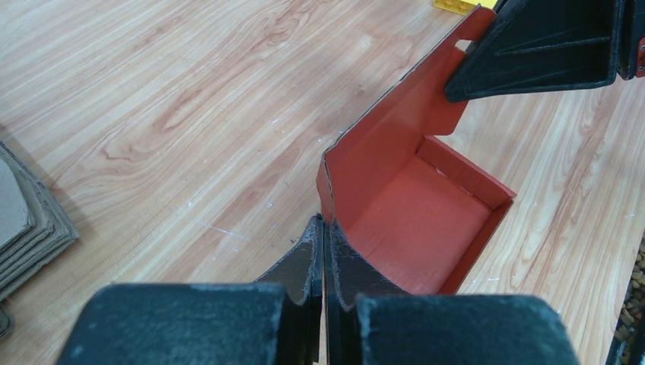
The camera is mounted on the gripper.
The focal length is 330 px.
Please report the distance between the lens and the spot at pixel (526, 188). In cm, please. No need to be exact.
About 27 cm.

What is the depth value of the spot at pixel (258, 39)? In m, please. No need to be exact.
About 0.31 m.

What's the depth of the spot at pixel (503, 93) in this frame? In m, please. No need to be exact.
About 0.19 m.

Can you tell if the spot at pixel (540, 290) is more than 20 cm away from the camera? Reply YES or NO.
YES.

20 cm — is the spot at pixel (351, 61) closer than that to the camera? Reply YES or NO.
NO.

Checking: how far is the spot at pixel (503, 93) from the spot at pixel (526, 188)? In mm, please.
About 124 mm.

